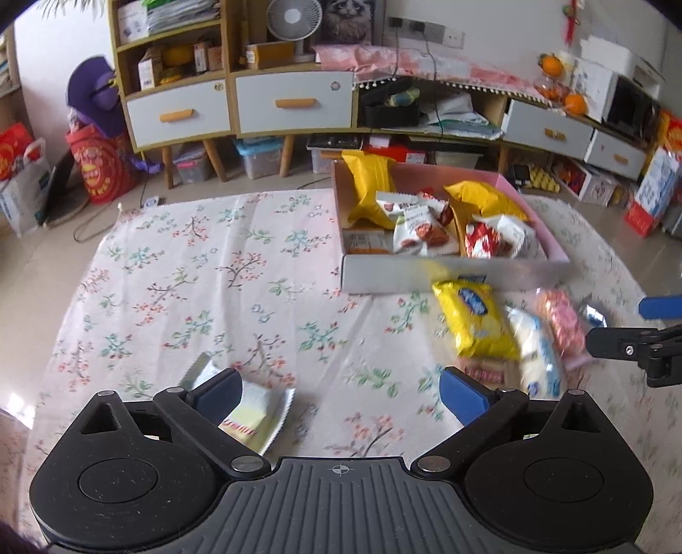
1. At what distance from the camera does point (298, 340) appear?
Approx. 10.4 in
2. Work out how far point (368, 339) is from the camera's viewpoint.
Approx. 10.5 in
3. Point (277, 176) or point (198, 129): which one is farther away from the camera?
Point (277, 176)
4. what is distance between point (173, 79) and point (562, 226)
Approx. 44.1 in
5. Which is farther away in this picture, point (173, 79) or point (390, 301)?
Point (173, 79)
